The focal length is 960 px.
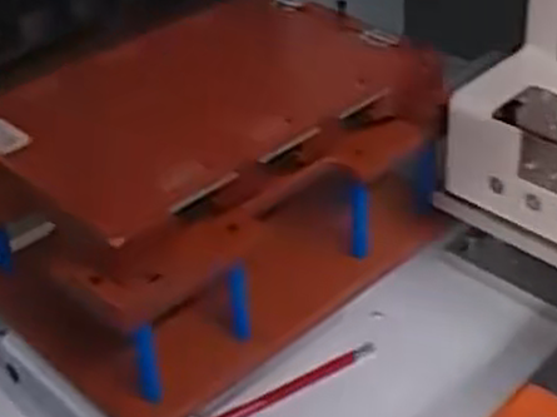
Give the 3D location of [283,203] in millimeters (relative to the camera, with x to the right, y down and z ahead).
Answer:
(3, -3, 594)

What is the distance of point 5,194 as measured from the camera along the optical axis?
20.86 inches

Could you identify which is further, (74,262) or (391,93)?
(391,93)

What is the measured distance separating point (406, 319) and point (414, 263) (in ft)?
0.15

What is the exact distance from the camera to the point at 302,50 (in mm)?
597

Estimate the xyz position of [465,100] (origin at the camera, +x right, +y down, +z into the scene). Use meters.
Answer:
(0.107, -0.062, 0.545)

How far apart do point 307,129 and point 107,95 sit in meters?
0.12

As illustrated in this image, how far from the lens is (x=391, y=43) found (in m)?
0.59

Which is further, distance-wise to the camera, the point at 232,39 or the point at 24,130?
the point at 232,39

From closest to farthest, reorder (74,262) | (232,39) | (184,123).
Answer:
(74,262)
(184,123)
(232,39)

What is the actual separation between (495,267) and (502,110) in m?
0.16

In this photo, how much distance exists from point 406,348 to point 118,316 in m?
0.22

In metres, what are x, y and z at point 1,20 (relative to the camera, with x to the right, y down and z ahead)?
(-0.627, -0.426, 2.192)

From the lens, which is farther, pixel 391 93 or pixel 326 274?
pixel 326 274

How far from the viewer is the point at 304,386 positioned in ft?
1.97

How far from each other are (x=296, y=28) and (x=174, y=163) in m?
0.16

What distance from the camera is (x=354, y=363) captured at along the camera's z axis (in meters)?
0.61

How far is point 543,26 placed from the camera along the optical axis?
57.1 centimetres

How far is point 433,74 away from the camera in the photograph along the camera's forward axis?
1.838ft

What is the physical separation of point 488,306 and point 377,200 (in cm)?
10.7

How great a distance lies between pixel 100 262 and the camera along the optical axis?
1.581 feet

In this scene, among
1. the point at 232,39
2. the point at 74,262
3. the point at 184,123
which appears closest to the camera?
the point at 74,262

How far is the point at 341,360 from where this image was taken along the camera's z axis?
0.61m
